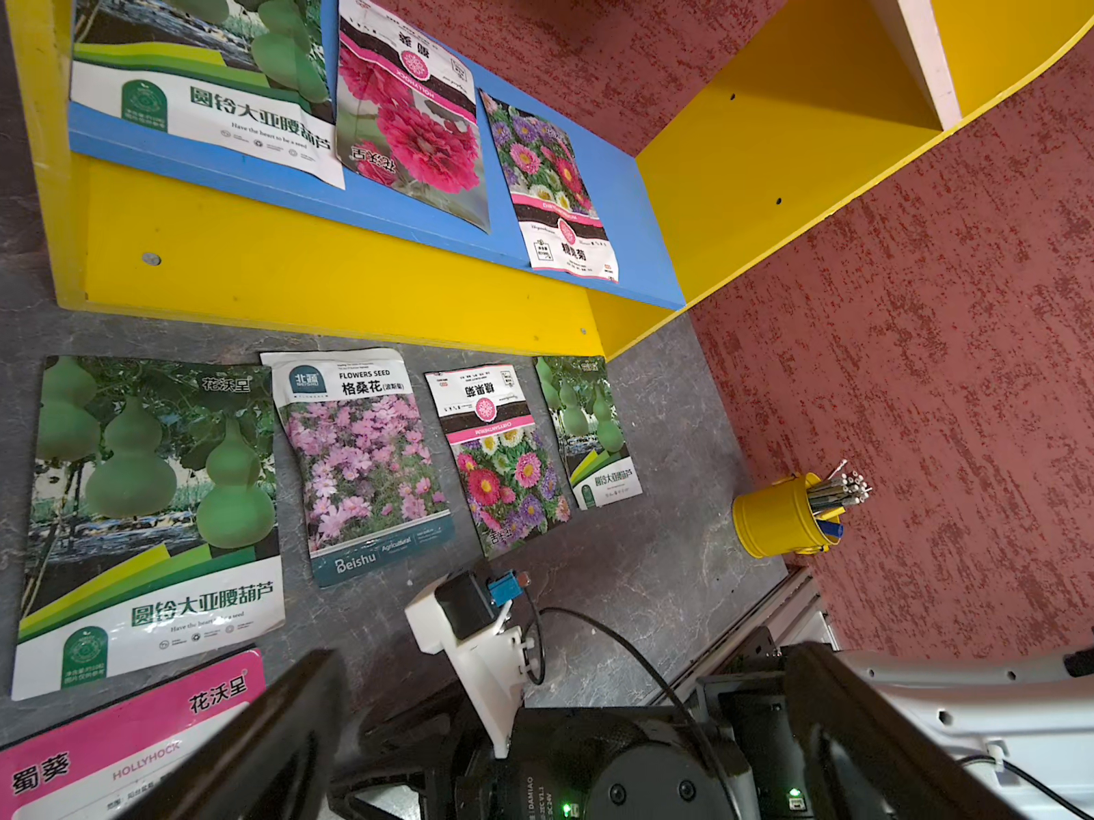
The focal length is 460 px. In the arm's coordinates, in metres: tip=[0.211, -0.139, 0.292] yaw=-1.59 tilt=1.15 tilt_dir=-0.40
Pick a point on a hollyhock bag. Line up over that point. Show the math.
Hollyhock bag: at (407, 104)
Where the gripper would land: (271, 691)
Gap right in the picture ~ -0.041 m (as if seen from straight overhead; perspective puts the point's pixel right of the landing spot)
Gap up in the picture ~ 0.346 m
Picture right, in the arm's axes = (cos(yaw), sin(yaw)) = (cos(-1.59), sin(-1.59)) = (-0.019, -1.000)
Picture up, in the arm's axes = (-sin(yaw), cos(yaw)) = (1.000, -0.019)
Move = gap right * picture right + gap up * picture up = -0.041 * (-0.019, -1.000) + 0.346 * (1.000, -0.019) = (0.347, 0.034) m
Goal = tip + move = (0.211, -0.139) + (0.347, 0.034) = (0.558, -0.105) m
Length of the move = sqrt(0.347**2 + 0.034**2) = 0.349 m
Lined up before the move (within 0.02 m)? 0.349 >= 0.02, so no
